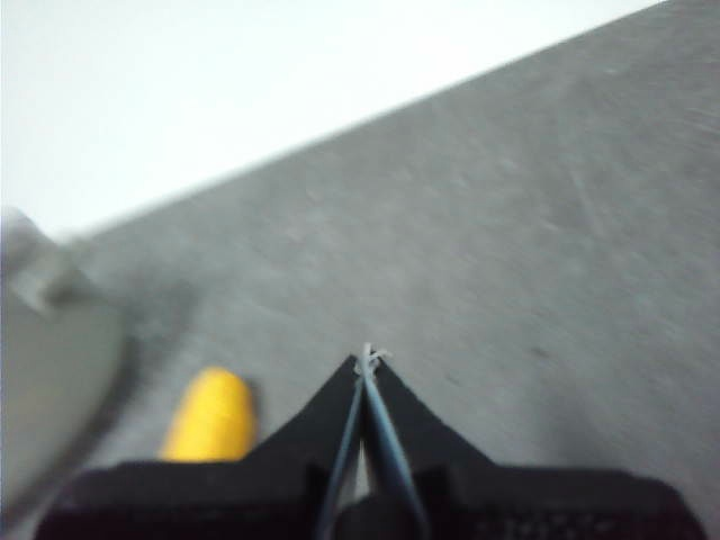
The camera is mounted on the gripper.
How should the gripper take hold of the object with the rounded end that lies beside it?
It should close its fingers gently across the object's narrower sides.
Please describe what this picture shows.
The picture shows a blurry view past dark gripper fingers of a grey, textured surface, with a rounded yellow-orange object and part of a pale grey object on the left.
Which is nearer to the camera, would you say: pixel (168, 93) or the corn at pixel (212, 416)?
corn at pixel (212, 416)
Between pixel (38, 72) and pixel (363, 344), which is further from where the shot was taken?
pixel (38, 72)
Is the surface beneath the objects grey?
Yes, the surface is grey.
